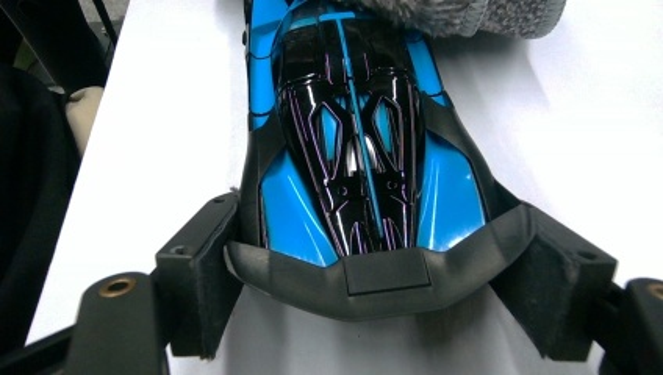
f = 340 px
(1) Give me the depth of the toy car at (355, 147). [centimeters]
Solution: 8cm
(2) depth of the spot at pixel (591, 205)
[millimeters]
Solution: 105mm
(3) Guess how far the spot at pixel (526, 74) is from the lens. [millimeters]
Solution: 134mm
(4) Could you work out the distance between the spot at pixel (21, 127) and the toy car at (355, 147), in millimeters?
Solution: 238mm
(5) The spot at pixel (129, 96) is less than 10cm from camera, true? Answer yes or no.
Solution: No
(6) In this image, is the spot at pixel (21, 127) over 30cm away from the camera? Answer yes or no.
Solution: No
